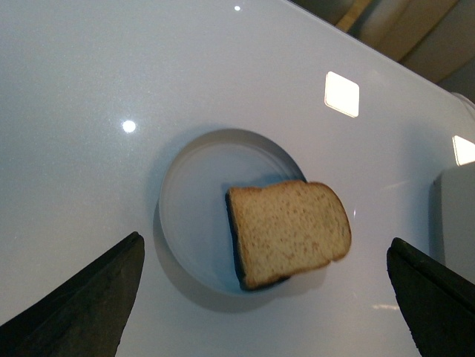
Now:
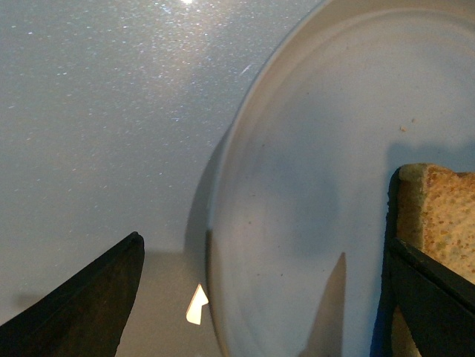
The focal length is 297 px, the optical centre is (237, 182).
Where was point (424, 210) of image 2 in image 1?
[232, 200]
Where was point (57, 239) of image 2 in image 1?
[110, 228]
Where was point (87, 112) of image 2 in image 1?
[117, 187]
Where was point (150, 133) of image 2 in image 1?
[137, 191]
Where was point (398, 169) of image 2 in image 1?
[227, 191]
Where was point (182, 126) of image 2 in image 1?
[148, 187]
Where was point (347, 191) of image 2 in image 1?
[209, 201]
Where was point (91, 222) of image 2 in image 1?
[121, 221]
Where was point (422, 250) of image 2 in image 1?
[235, 214]
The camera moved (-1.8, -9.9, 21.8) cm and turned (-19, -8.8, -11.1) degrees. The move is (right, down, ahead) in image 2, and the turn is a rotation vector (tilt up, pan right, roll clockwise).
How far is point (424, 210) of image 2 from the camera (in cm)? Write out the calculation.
In image 1: (232, 200)
Lens distortion: small
Corrected for the turn = (232, 200) rotated by (19, 8.8, 11.1) degrees = (285, 103)
Shift in x = 285 − 424 = -139 px
Pixels from centre = 285 − 237 = 48 px
Depth = (focal length × move right − pixels from centre × move ahead) ÷ shift = (297 × (-1.8) − 48 × 21.8) ÷ (-139) = (-534.6 − 1046.4) ÷ (-139) = -1581 ÷ (-139) = 11.4 cm
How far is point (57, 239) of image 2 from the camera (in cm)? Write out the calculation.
In image 1: (110, 228)
Lens distortion: small
Corrected for the turn = (110, 228) rotated by (19, 8.8, 11.1) degrees = (163, 109)
Shift in y = 109 − 239 = -130 px
Pixels from centre = 109 − 182 = -73 px
Depth = (focal length × move down − pixels from centre × move ahead) ÷ shift = (297 × (-9.9) − (-73) × 21.8) ÷ (-130) = (-2940.3 − (-1591.4)) ÷ (-130) = -1348.9 ÷ (-130) = 10.4 cm
